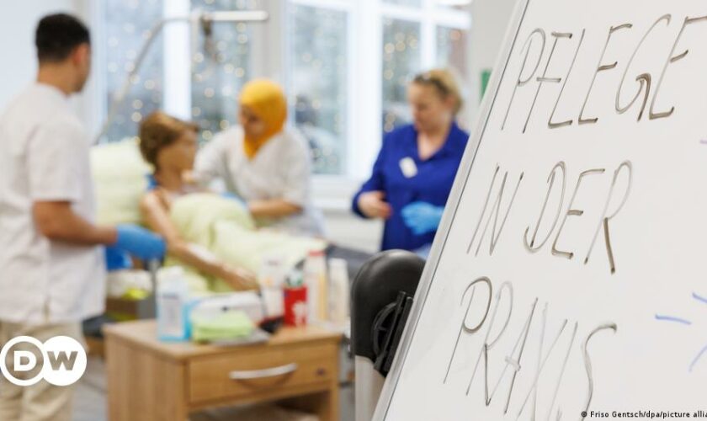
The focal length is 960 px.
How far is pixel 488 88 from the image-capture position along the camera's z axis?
0.89 meters

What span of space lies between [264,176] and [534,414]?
10.9 feet

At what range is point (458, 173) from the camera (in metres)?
0.88

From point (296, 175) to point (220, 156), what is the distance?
46 centimetres

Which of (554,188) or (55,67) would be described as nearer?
(554,188)

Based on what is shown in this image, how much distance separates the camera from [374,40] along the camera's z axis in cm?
514

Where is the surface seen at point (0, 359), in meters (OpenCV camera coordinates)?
(-0.91, 0.38, 2.46)

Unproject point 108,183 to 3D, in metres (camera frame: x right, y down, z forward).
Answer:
(-1.03, -0.11, 4.02)

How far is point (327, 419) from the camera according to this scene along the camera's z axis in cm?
295

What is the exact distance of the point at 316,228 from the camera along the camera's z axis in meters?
4.00

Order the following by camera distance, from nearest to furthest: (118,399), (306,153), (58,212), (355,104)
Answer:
(58,212) < (118,399) < (306,153) < (355,104)

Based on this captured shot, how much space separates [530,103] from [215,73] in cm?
476

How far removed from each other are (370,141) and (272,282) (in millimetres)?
2450

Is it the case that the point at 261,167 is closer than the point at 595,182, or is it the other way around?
the point at 595,182

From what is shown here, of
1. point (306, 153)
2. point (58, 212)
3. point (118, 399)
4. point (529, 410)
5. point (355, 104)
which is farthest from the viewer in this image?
point (355, 104)

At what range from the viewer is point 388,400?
89cm

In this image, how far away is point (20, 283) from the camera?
244 cm

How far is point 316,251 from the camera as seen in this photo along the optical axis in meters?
3.12

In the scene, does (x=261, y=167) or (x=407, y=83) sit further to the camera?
(x=407, y=83)

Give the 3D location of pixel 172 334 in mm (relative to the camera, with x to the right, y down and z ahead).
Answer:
(-505, 346, 2662)

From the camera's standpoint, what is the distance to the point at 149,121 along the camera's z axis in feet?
12.1

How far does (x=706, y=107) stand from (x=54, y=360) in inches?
87.3

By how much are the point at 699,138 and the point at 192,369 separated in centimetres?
209
